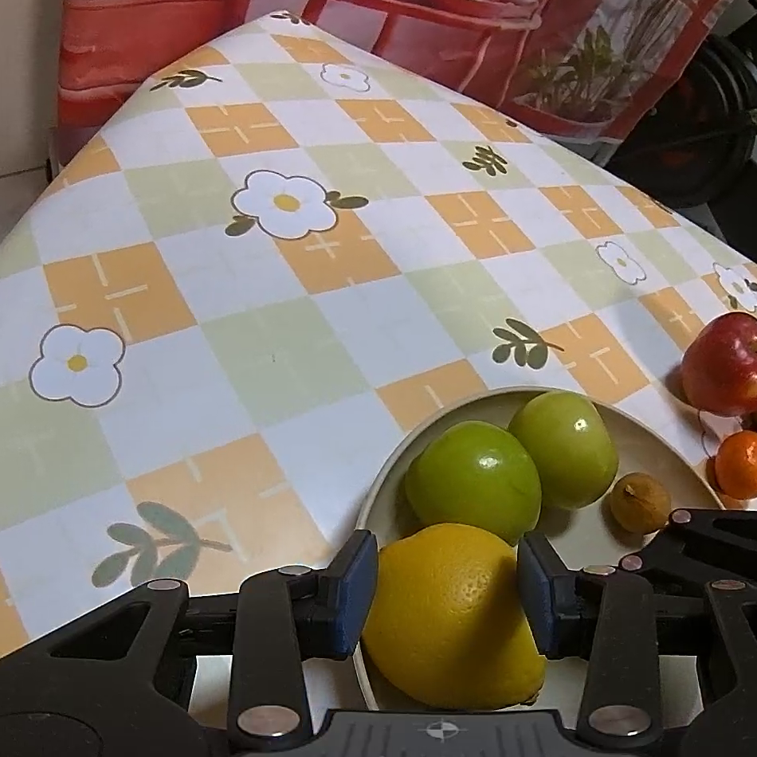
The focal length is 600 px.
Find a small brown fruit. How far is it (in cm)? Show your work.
Position in the image: (639, 504)
Endpoints: (619, 525), (660, 484)
Size in pixels = sqrt((660 - 619)**2 + (525 - 484)**2) = 58 px
True size ~ 2.6 cm
Depth = focal length * true size / size in pixels = 600 * 2.6 / 58 = 26.9 cm
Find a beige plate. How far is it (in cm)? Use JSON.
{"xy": [586, 536], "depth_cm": 25.2}
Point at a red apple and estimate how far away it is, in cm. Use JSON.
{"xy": [732, 367], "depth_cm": 30.8}
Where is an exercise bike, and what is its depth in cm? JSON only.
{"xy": [692, 148], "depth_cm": 127.8}
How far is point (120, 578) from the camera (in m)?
0.169
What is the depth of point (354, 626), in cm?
11.3
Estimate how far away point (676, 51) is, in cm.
107.2
